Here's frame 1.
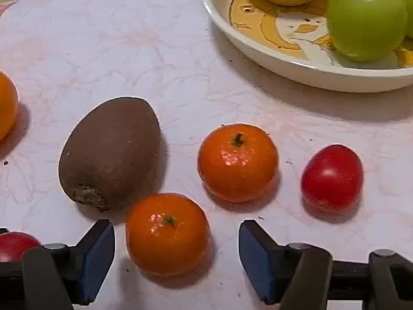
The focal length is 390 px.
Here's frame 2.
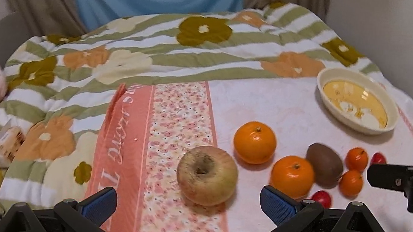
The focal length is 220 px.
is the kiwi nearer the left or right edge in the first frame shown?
left

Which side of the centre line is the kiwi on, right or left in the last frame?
right

